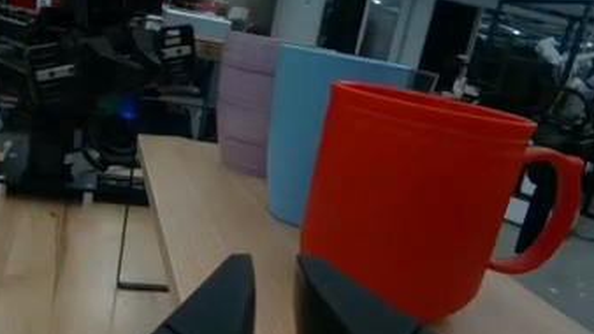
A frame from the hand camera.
Is the closest approach of the TCP's axis to the cup at (426, 155) within 3 cm?
No
What's the camera's distance to the cup at (426, 155) in cm?
I'd say 21.5 cm.
